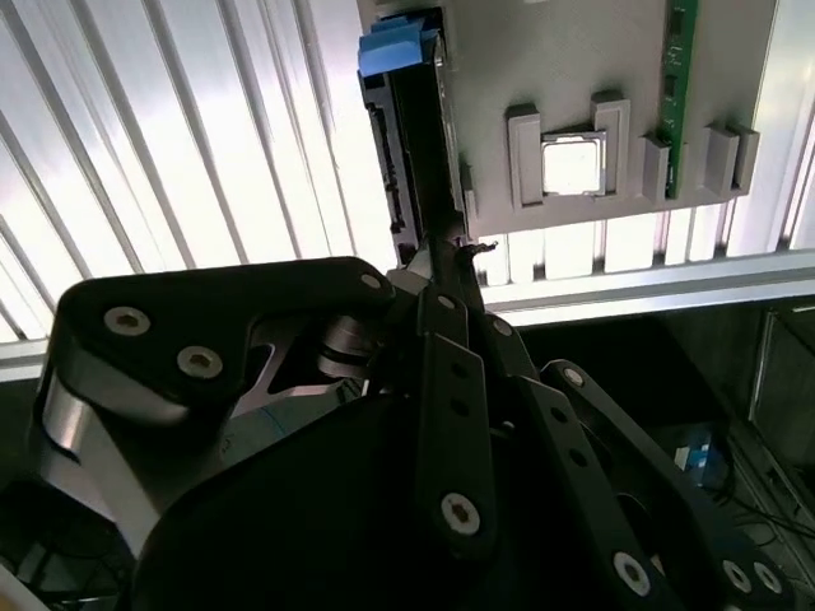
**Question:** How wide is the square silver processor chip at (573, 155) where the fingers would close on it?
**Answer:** about 3.4 cm

